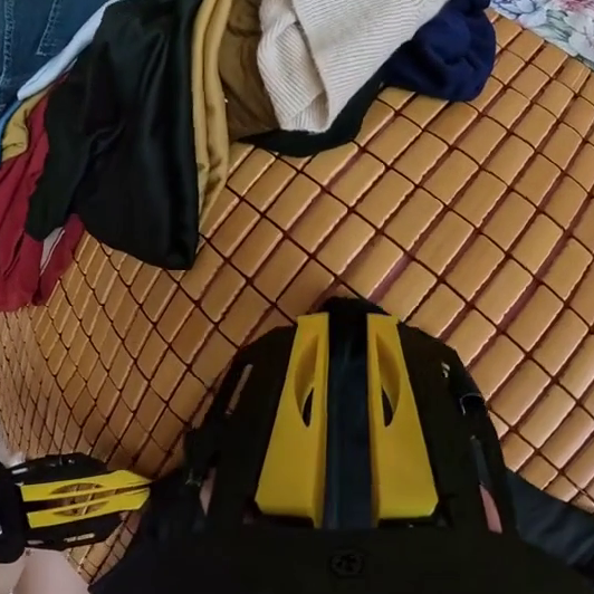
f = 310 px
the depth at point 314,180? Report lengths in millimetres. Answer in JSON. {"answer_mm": 185}
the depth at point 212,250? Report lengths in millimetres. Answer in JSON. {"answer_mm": 204}
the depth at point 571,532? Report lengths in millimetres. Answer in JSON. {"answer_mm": 101}
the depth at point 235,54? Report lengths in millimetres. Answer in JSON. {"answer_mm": 155}
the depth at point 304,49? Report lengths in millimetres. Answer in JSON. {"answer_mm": 136}
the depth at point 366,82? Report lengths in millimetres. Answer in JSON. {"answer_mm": 155}
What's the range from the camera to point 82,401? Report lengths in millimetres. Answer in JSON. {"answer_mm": 248}
